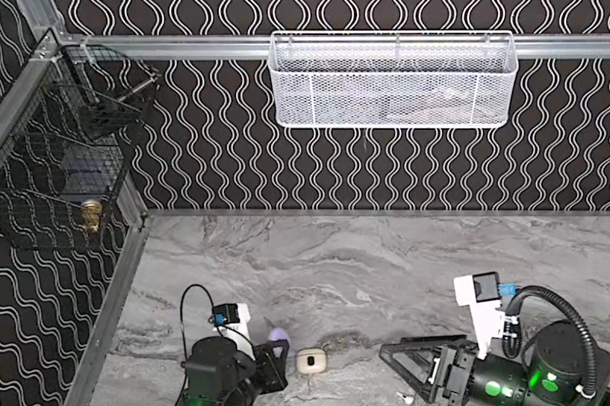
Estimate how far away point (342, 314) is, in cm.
106.1
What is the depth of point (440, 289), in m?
1.11
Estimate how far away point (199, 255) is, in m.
1.16
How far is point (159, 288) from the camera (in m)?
1.11
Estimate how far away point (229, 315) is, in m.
0.79
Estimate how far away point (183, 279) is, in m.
1.13
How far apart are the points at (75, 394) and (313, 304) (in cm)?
46.1
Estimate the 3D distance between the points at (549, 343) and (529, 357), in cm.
2.5
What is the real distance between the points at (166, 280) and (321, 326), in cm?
34.3
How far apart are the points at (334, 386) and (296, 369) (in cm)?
7.2
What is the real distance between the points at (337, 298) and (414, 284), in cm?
15.6
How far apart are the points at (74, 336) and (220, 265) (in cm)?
29.7
